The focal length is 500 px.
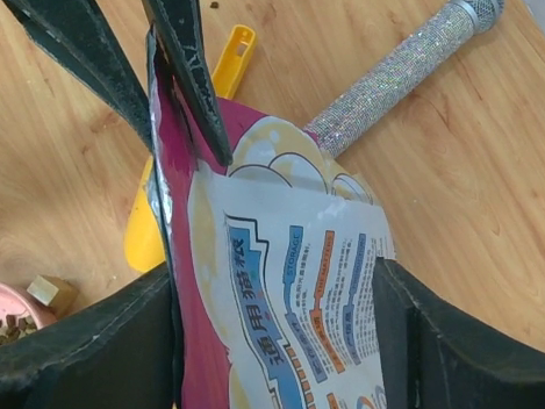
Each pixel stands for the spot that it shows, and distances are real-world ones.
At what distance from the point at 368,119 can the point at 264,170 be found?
0.25 meters

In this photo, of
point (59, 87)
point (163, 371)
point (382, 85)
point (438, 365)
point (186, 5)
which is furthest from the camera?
point (59, 87)

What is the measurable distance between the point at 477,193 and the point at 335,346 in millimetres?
282

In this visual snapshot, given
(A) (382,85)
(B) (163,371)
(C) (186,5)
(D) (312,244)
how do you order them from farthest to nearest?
1. (A) (382,85)
2. (D) (312,244)
3. (C) (186,5)
4. (B) (163,371)

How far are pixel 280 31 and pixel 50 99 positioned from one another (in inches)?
8.68

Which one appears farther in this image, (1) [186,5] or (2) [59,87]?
(2) [59,87]

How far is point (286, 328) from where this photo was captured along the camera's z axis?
0.20 m

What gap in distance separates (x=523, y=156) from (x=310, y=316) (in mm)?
334

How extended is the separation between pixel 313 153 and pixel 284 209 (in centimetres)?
3.4

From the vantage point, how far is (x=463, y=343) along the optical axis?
0.264 ft

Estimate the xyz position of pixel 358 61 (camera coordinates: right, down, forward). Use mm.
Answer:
(83, -137, 473)

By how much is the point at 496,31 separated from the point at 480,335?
48.0 centimetres

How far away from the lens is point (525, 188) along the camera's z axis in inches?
17.66

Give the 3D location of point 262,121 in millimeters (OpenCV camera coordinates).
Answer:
(-4, -34, 206)

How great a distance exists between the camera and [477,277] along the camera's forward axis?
0.43 meters

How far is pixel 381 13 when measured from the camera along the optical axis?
0.48m

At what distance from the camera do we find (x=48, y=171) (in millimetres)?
447

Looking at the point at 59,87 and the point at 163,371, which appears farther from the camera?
the point at 59,87

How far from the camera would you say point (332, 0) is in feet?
1.60

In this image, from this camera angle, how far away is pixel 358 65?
0.47m

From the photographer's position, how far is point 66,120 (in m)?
0.46

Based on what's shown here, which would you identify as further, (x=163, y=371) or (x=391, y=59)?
(x=391, y=59)

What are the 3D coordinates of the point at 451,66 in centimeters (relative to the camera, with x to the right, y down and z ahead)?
(17.3, -13.3, 47.4)
